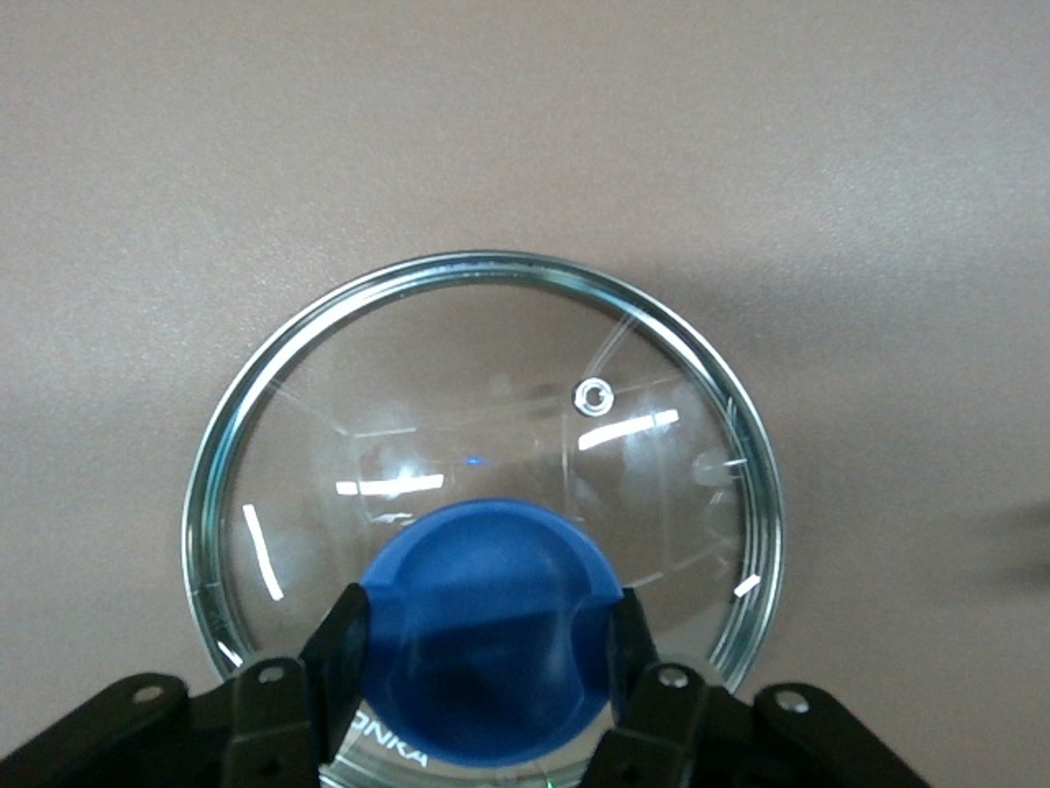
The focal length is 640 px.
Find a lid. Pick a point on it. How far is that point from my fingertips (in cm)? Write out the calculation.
Where the fingertips would meet: pixel (490, 641), depth ≈ 16.4 cm
Lid: pixel (453, 378), depth ≈ 18.4 cm
Forward = object depth − fingertip depth = 18.4 − 16.4 = 2.0 cm
Right of the fingertips ≈ -1.2 cm
Down from the fingertips ≈ -6.9 cm
Straight-line distance = √(forward² + right² + down²) = √(2.0² + (-1.2)² + (-6.9)²) = 7.3 cm
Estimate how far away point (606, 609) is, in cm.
13.7
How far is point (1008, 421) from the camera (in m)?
0.198
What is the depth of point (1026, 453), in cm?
20.0
